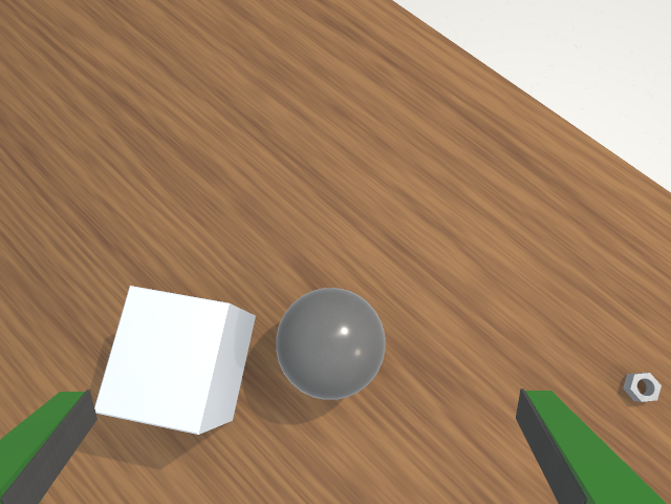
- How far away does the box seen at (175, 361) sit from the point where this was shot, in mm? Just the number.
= 239
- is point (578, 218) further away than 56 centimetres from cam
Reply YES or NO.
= NO
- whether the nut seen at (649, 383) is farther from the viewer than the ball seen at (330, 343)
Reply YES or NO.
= YES
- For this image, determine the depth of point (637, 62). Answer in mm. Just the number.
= 1154
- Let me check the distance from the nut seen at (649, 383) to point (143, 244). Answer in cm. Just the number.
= 34
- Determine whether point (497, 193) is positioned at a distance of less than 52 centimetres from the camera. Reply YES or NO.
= YES
